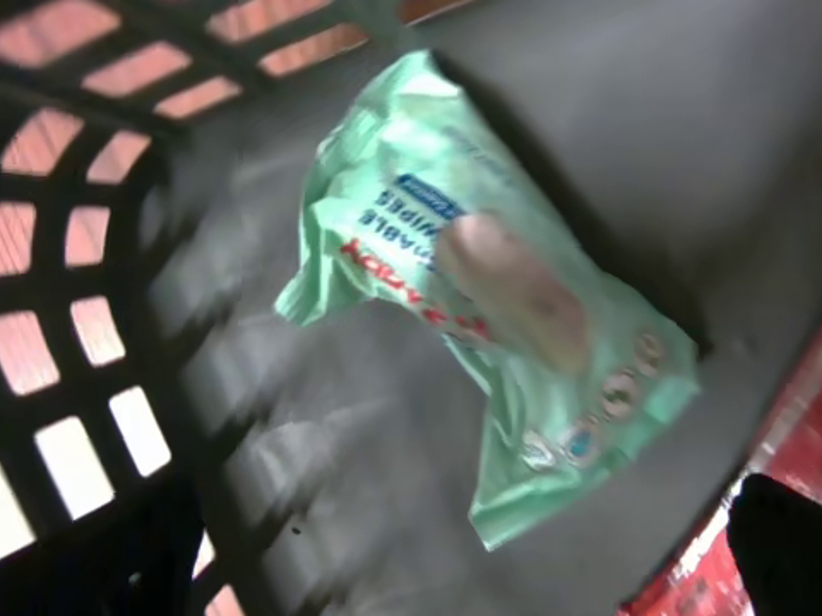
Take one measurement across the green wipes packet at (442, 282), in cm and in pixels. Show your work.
Physical size ≈ 12.1 cm
Endpoints: (319, 147), (612, 469)
Size in the image = √((612 - 319)² + (469 - 147)²) = 435 px
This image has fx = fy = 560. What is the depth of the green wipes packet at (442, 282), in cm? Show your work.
Distance = focal length · physical size / size in the image = 560 · 12.1 / 435 = 15.6 cm
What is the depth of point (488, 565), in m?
0.19
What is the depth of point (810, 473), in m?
0.15
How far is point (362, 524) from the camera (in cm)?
19.3
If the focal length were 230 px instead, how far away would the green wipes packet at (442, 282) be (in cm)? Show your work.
Distance = focal length · physical size / size in the image = 230 · 12.1 / 435 = 6.4 cm
